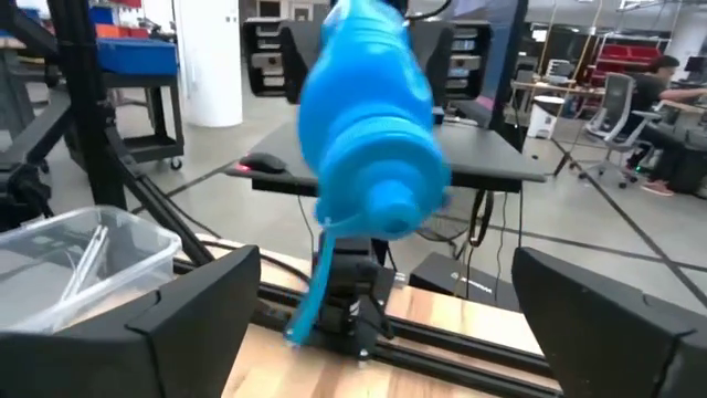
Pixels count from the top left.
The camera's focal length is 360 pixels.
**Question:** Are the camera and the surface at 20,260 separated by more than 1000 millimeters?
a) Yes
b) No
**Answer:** b) No

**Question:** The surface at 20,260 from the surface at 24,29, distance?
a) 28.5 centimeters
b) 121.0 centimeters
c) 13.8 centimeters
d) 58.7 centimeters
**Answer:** a) 28.5 centimeters

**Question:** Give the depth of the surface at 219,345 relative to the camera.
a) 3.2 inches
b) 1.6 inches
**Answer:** a) 3.2 inches

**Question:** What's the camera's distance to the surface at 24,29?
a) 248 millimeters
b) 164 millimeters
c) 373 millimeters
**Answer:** c) 373 millimeters

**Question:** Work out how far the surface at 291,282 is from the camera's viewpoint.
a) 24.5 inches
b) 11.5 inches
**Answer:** a) 24.5 inches

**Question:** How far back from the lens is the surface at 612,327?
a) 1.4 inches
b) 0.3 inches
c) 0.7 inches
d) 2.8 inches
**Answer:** d) 2.8 inches

